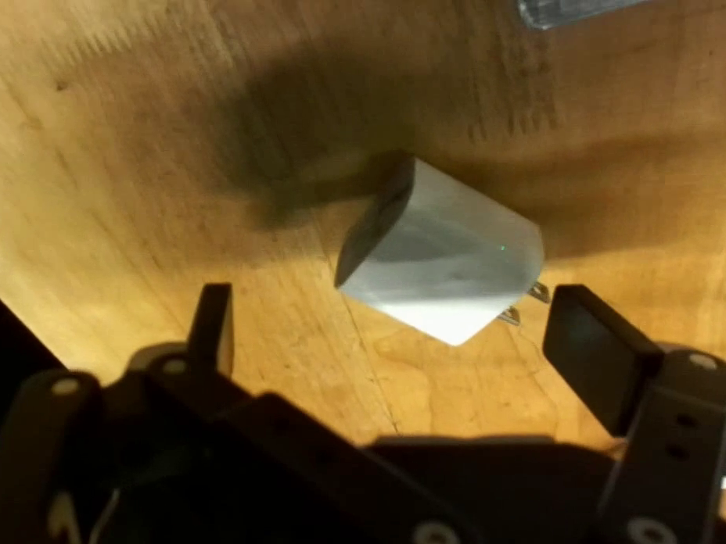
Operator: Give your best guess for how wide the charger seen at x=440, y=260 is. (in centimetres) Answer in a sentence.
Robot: From the image, the width of the charger seen at x=440, y=260 is estimated at 5.1 centimetres.
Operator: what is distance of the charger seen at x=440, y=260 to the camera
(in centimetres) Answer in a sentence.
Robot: Along the camera's viewing axis, the charger seen at x=440, y=260 is 15.1 centimetres out.
